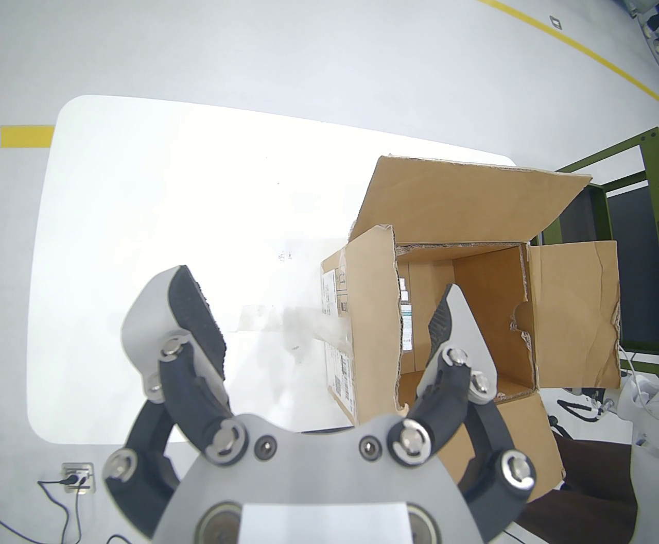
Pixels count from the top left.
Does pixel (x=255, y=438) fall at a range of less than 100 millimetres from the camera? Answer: yep
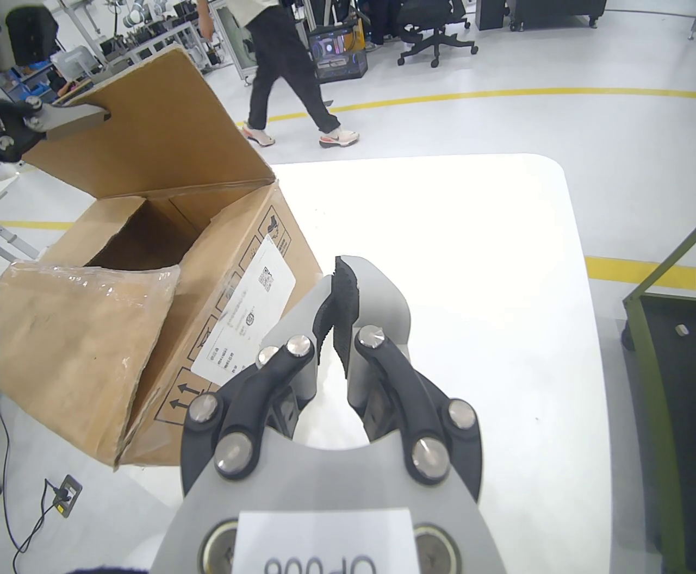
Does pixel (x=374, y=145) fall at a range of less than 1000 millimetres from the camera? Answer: nope
